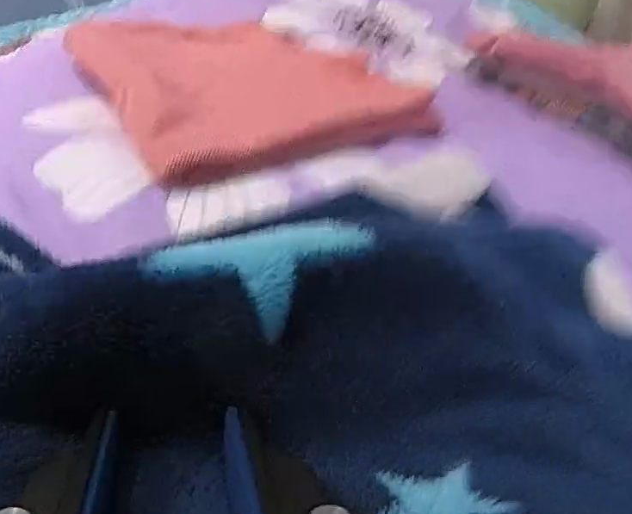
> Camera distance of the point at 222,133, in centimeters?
28.0 cm.
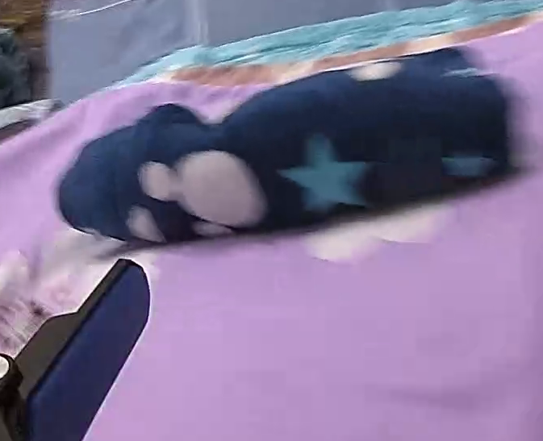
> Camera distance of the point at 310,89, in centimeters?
34.9 cm.
